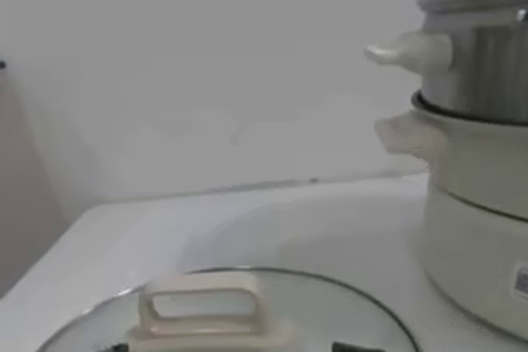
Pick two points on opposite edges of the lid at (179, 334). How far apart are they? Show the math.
True span ≈ 27.5 cm
Edge pixels: (55, 336), (407, 331)
Span in pixels = √((407 − 55)² + (336 − 331)²) = 352 px
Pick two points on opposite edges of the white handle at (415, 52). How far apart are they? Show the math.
True span ≈ 5.4 cm
Edge pixels: (371, 46), (451, 57)
Span in pixels = √((451 − 371)² + (57 − 46)²) = 81 px
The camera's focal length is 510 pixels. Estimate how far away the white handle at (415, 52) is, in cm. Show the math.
Distance = focal length × true span ÷ span in pixels = 510 × 5.4 ÷ 81 = 34.0 cm
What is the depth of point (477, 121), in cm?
30.0
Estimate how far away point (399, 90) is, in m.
0.653
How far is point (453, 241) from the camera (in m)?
0.359
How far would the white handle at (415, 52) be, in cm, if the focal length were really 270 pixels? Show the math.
Distance = focal length × true span ÷ span in pixels = 270 × 5.4 ÷ 81 = 18.0 cm
